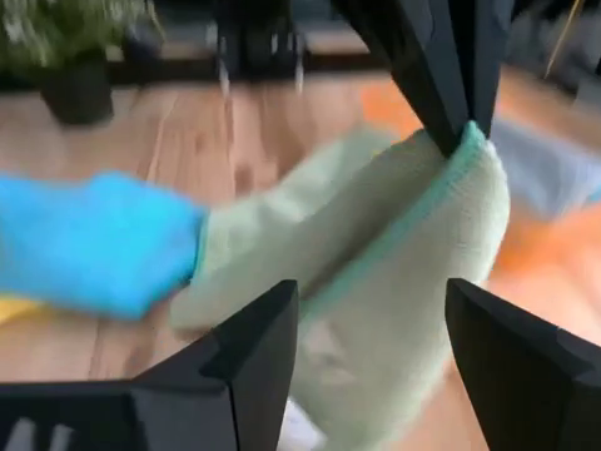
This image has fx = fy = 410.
(1) Checking: how far is the folded grey towel at column 552, row 169 from my camera right now?
[1] 16.0 centimetres
[2] 11.0 centimetres
[3] 23.4 centimetres
[4] 34.1 centimetres
Solution: 4
(2) Give the depth of the spot at column 14, row 158 relative to the camera.
[1] 7.4 centimetres
[2] 25.1 centimetres
[3] 13.6 centimetres
[4] 46.3 centimetres
Solution: 4
(3) If you measured straight from the folded grey towel at column 552, row 169 to the spot at column 59, row 99 with a ruler, what would you get?
[1] 6.9 centimetres
[2] 51.6 centimetres
[3] 26.4 centimetres
[4] 13.5 centimetres
Solution: 2
